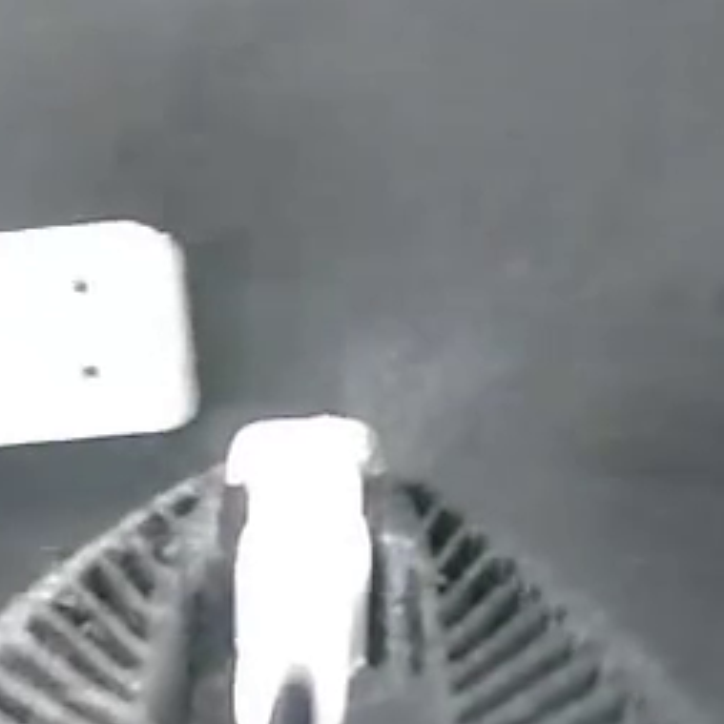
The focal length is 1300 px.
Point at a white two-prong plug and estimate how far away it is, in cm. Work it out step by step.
Position in the image: (301, 562)
Endpoints: (233, 583), (370, 583)
Span in pixels = 370 - 233 = 137 px
Actual span: about 1.2 cm
Distance from the camera = focal length * actual span / span in pixels = 1300 * 1.2 / 137 = 11.4 cm
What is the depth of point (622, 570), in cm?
19.2
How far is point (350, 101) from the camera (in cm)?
20.1
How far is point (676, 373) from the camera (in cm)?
19.4
